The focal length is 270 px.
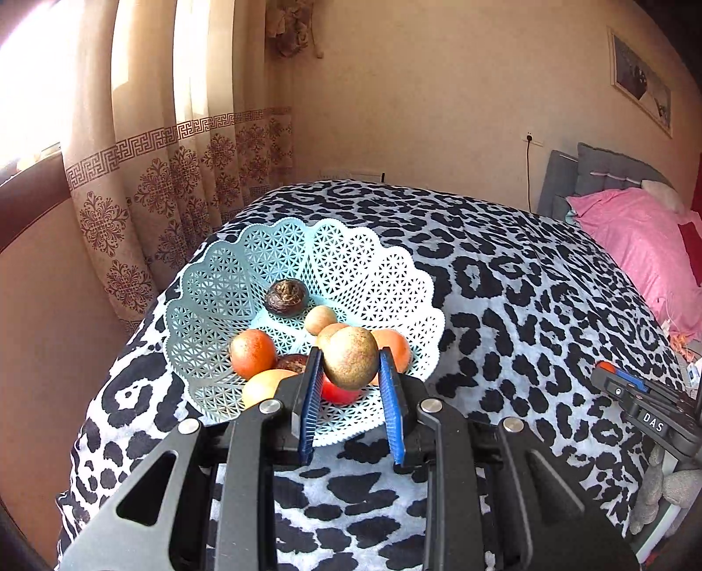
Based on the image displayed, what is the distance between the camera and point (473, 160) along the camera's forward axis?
1.418m

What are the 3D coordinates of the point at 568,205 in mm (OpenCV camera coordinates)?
(1343, -496, 1218)

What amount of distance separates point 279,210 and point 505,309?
34.9 centimetres

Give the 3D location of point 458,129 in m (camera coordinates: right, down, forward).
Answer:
(0.642, -0.932, 1.330)

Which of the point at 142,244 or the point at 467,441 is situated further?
the point at 142,244

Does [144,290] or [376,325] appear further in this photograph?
[144,290]

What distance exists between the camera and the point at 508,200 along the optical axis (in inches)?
58.99

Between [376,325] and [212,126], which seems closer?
[376,325]

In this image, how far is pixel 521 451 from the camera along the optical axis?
0.051 meters

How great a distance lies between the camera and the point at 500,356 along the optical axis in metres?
0.226

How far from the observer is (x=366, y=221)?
40.5 cm

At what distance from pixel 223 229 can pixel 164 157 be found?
33.2 centimetres

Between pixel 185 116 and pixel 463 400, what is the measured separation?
857mm

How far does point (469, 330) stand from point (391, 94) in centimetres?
153.6

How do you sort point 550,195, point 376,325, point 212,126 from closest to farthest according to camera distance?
point 376,325, point 212,126, point 550,195

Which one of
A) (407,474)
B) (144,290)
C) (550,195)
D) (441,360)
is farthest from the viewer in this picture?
(550,195)

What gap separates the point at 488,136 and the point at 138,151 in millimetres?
1709

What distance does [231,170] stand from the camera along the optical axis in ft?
2.977

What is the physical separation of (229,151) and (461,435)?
108.2 centimetres

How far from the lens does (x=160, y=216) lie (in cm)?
50.9

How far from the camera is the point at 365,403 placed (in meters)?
0.173

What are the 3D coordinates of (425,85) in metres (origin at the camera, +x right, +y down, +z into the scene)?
(0.432, -1.154, 1.205)

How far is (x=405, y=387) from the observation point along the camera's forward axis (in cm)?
8.9
